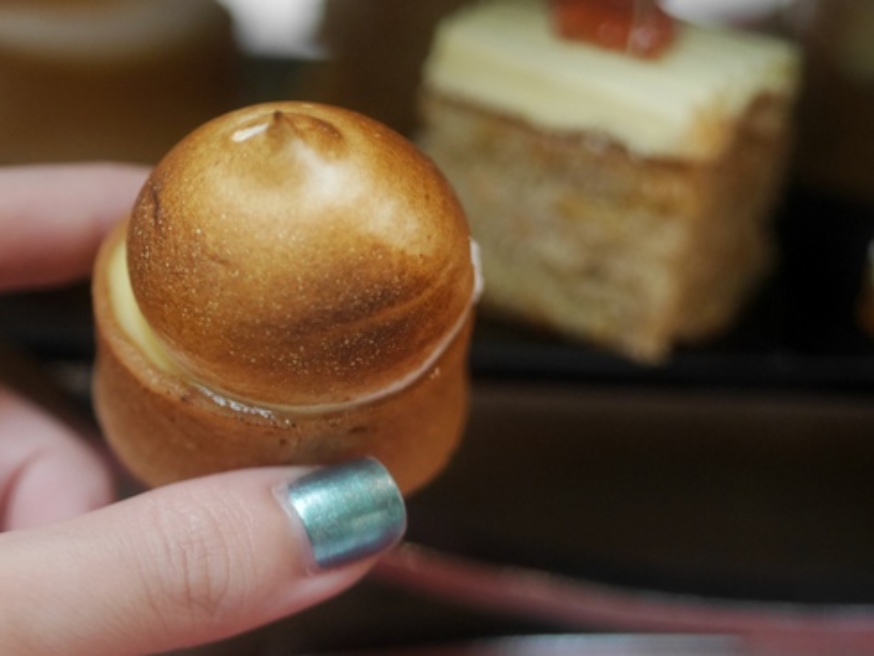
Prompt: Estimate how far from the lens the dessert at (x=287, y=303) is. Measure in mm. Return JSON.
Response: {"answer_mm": 201}

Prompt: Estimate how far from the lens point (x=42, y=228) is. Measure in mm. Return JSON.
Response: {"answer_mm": 271}

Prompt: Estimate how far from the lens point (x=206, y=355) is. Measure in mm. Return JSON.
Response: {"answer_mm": 208}

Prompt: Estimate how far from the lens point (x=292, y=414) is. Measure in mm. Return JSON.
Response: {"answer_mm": 215}

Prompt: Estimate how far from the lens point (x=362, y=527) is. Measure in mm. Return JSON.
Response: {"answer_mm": 220}

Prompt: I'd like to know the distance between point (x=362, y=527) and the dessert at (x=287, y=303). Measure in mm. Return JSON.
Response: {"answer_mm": 37}

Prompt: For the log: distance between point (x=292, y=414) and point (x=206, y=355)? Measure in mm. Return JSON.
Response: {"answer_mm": 15}

